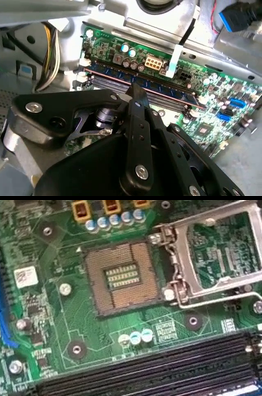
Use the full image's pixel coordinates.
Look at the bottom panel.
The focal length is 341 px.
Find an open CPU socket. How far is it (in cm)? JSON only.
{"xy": [116, 276], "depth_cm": 21.1}
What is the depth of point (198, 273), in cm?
21.4
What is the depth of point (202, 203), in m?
0.213
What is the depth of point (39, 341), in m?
0.209
